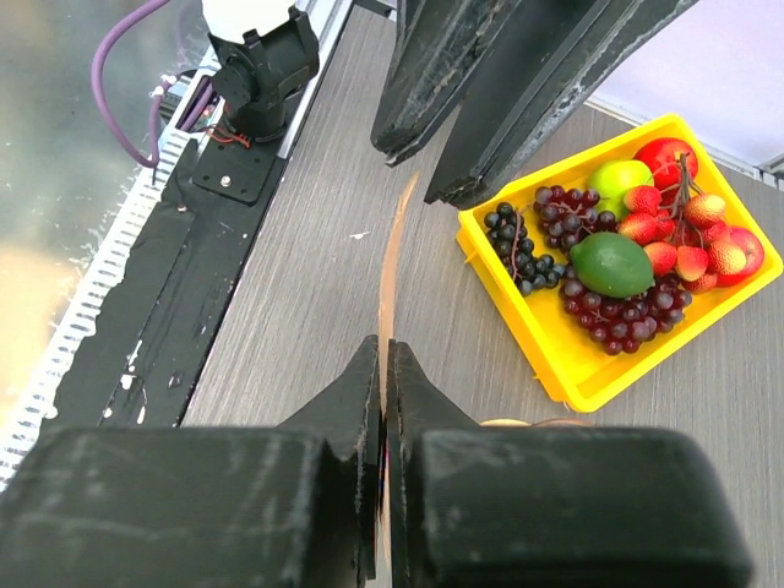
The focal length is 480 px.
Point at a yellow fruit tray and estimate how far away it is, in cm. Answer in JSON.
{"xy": [556, 364], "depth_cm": 47.2}
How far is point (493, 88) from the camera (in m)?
0.103
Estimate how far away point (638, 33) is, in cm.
9.2
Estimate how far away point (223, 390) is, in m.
0.445
